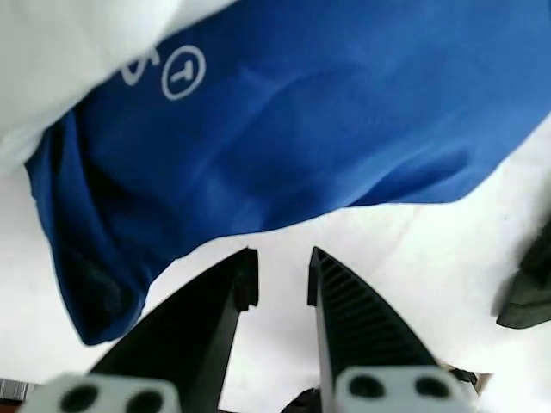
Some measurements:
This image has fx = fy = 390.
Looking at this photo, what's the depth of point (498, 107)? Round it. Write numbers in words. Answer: eight centimetres
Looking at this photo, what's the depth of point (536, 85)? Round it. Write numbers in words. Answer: eight centimetres
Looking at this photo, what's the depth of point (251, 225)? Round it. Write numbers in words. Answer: nine centimetres
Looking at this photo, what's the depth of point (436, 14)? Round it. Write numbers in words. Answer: seven centimetres
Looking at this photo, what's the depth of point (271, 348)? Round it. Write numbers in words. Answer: twenty-two centimetres
